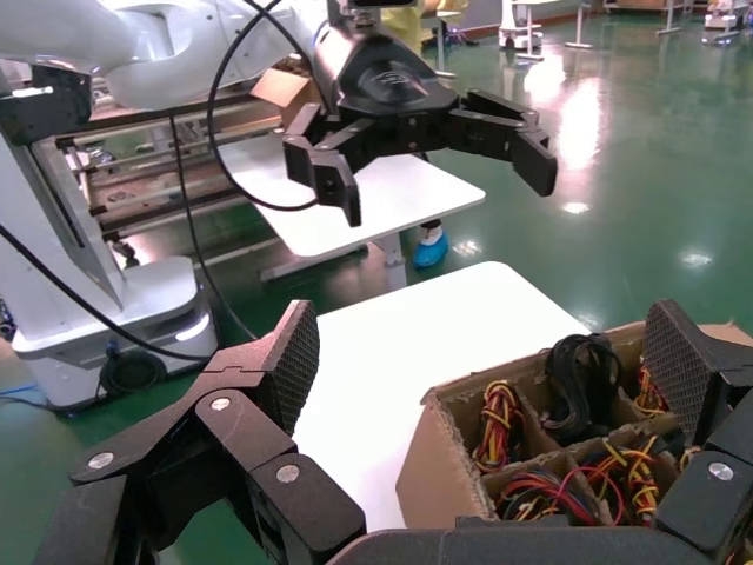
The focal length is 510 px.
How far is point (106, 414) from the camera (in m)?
1.66
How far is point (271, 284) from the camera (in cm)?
231.6
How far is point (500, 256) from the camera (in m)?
2.43
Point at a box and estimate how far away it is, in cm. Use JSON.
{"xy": [444, 489], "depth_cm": 43.9}
